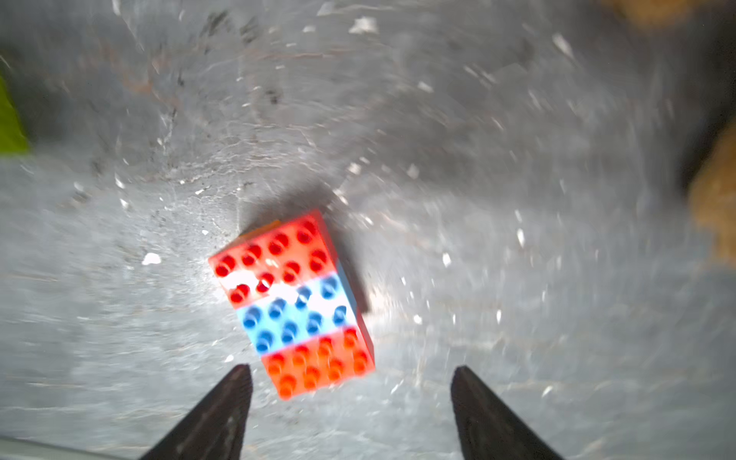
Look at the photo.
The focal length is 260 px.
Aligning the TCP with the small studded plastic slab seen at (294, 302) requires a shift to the left.
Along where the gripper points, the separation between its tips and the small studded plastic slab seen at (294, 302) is 5 cm.
